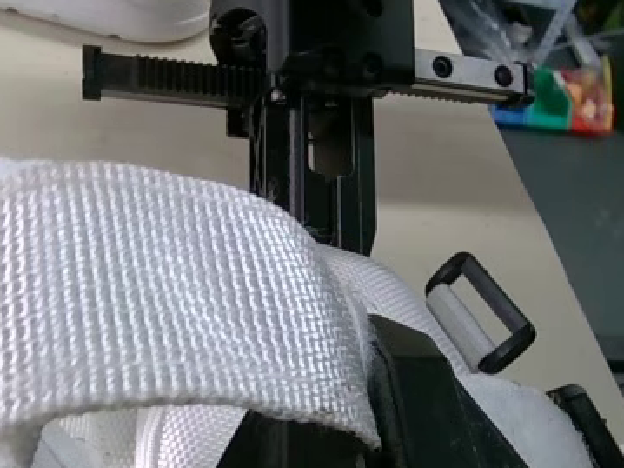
lens-to-point x=287, y=152 distance: 17.6 cm.
range to the white strap at x=127, y=303: 6.0 cm.
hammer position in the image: No hammer visible.
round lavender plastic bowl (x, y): Round lavender plastic bowl not found.
